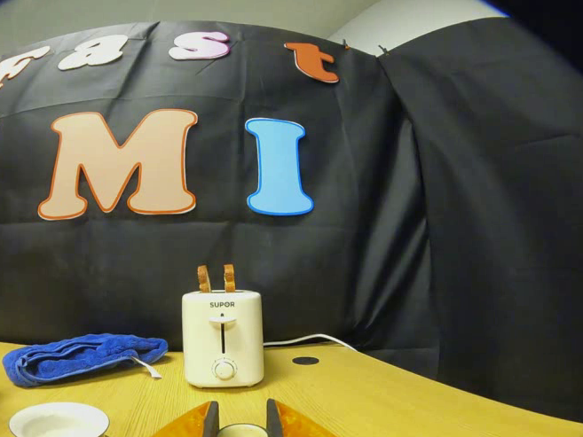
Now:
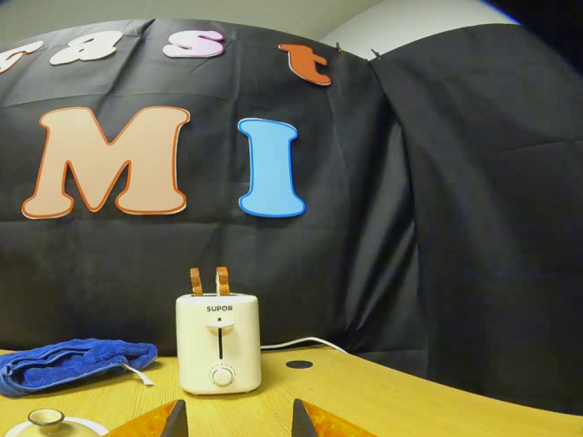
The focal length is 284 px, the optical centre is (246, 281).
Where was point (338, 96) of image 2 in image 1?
[346, 93]
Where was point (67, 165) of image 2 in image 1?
[80, 168]
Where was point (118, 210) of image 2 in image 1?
[130, 211]
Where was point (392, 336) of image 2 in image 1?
[403, 334]
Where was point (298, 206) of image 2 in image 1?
[307, 203]
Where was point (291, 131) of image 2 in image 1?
[299, 130]
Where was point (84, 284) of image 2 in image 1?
[98, 281]
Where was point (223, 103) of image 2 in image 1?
[230, 103]
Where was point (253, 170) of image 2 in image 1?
[261, 169]
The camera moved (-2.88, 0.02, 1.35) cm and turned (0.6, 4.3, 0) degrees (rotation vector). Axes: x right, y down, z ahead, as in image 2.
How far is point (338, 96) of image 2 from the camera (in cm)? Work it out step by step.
Same point in image 1: (346, 93)
Lens distortion: too large to triangulate
Depth by eye ≈ 72.4 cm
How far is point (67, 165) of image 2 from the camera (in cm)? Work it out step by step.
Same point in image 1: (80, 168)
Lens distortion: too large to triangulate
Depth by eye ≈ 51.8 cm
